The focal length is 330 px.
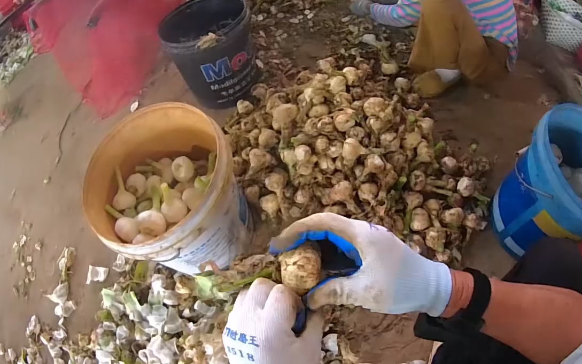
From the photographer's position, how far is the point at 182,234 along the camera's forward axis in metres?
0.534

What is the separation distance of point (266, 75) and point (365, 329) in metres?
0.879

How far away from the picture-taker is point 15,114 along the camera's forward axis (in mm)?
1432

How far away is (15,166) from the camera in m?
1.201

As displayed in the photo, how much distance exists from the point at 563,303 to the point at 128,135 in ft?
2.695

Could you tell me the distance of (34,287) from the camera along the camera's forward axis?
3.020 feet

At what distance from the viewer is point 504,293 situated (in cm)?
26.0

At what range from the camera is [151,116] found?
69.6 cm

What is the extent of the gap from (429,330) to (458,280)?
0.085 meters

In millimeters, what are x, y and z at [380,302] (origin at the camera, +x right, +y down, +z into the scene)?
(77, 103, 265)

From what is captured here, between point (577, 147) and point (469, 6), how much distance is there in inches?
22.59

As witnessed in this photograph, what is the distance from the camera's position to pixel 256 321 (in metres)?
0.252

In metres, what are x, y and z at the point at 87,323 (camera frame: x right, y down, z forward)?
(-0.675, 0.436, 0.856)

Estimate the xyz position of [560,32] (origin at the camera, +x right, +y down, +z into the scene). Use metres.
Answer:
(1.373, -0.849, 1.160)

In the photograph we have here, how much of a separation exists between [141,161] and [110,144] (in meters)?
0.116

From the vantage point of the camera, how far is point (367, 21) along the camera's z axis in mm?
1355

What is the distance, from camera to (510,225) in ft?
2.508

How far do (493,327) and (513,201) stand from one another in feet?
2.033
